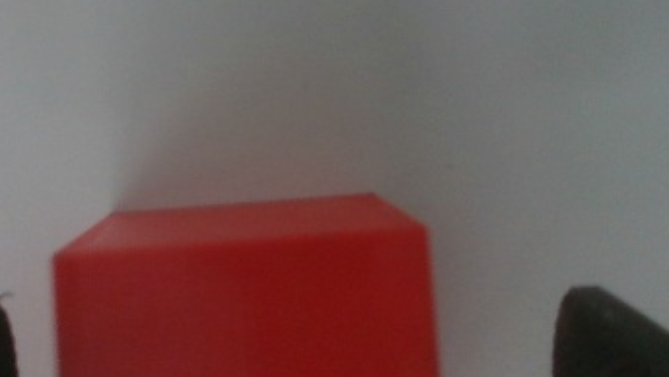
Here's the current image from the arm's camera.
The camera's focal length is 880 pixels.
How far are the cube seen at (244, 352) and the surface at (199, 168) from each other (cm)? Around 5.4 cm, point to point.
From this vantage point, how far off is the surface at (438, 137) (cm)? Its depth is about 17.1 cm.
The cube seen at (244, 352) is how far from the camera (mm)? 122 mm, roughly.
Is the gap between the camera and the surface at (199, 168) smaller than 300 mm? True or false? true
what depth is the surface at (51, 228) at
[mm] Looks like 165 mm.
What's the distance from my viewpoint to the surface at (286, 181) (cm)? Close to 16.9 cm.
